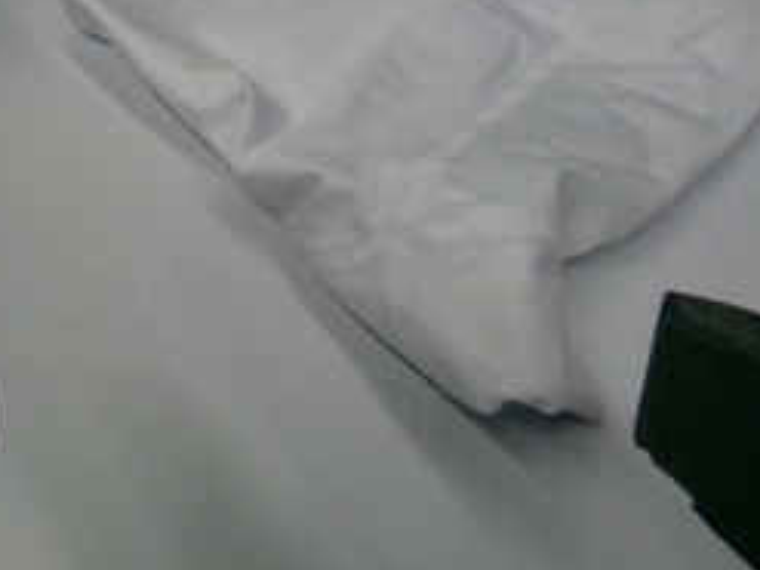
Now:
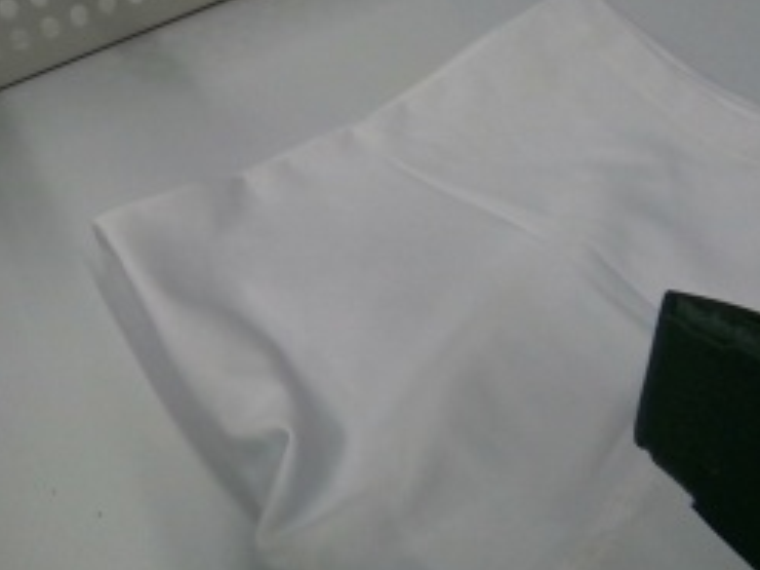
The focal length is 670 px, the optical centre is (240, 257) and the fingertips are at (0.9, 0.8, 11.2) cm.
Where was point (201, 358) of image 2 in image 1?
[168, 63]
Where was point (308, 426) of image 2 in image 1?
[259, 96]
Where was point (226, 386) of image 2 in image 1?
[190, 77]
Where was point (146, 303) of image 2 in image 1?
[114, 33]
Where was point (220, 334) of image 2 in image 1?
[180, 50]
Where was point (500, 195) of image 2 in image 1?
out of view
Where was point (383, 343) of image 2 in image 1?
[312, 52]
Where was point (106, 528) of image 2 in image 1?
[103, 198]
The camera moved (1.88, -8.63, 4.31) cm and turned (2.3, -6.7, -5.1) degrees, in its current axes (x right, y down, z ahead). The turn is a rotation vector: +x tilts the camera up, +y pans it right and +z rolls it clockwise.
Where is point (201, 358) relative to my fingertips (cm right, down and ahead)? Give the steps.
Match in image 1: (168, 63)
Lens distortion: small
With the camera's turn undone = (168, 63) rotated by (-2.3, 6.7, 5.1) degrees = (263, 91)
Shift in y = 91 − 358 = -267 px
Pixels from centre = 91 − 257 = -166 px
Depth = (focal length × move down − pixels from centre × move ahead) ÷ shift = (670 × (-8.63) − (-166) × 4.31) ÷ (-267) = (-5782.1 − (-715.46)) ÷ (-267) = -5066.64 ÷ (-267) = 19.0 cm
Right of the camera = (x − centre x) × depth ÷ focal length = (201 − 240) × 19.0 ÷ 670 = -1.1 cm
Down from the camera = (y − centre y) × depth ÷ focal length = (358 − 257) × 19.0 ÷ 670 = 2.9 cm
From the fingertips = (right, down, depth) − fingertips = (-1.1, 2.9, 19.0) − (0.9, 0.8, 11.2) = (-2.0, 2.1, 7.8) cm
Between the fingers? no
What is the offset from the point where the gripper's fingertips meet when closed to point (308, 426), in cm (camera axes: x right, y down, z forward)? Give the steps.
Match in image 1: (259, 96)
Lens distortion: small
With the camera's turn undone = (259, 96) rotated by (-2.3, 6.7, 5.1) degrees = (351, 128)
Shift in y = 128 − 426 = -298 px
Pixels from centre = 128 − 257 = -129 px
Depth = (focal length × move down − pixels from centre × move ahead) ÷ shift = (670 × (-8.63) − (-129) × 4.31) ÷ (-298) = (-5782.1 − (-555.99)) ÷ (-298) = -5226.11 ÷ (-298) = 17.5 cm
Right of the camera = (x − centre x) × depth ÷ focal length = (308 − 240) × 17.5 ÷ 670 = 1.8 cm
Down from the camera = (y − centre y) × depth ÷ focal length = (426 − 257) × 17.5 ÷ 670 = 4.4 cm
From the fingertips = (right, down, depth) − fingertips = (1.8, 4.4, 17.5) − (0.9, 0.8, 11.2) = (0.9, 3.6, 6.3) cm
Between the fingers? no
